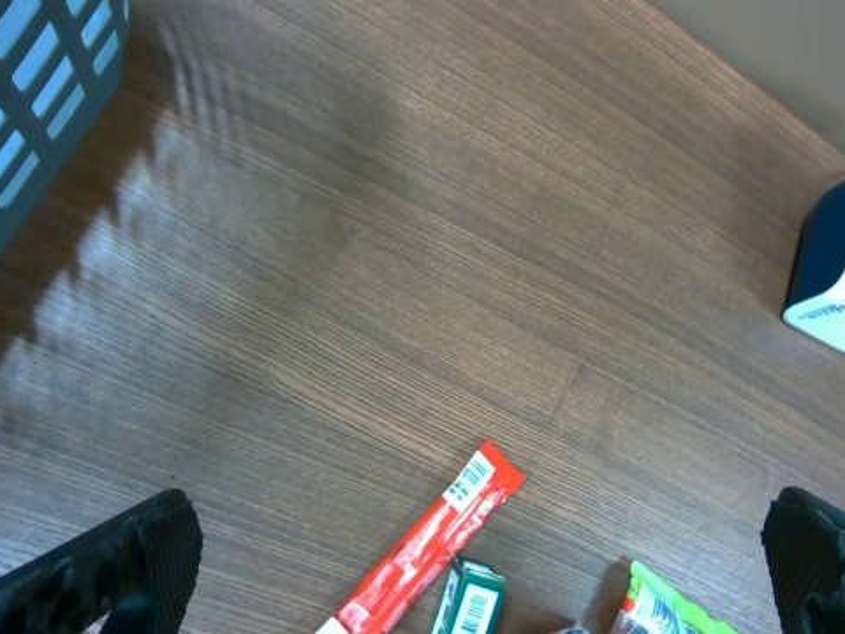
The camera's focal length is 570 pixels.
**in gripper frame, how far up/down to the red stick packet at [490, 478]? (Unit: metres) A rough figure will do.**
down: 0.16 m

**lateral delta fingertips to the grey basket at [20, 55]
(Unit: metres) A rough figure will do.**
left: 0.16 m

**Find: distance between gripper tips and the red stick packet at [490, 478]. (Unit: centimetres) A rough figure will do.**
25 cm

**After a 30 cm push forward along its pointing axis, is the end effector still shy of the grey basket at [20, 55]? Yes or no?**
no

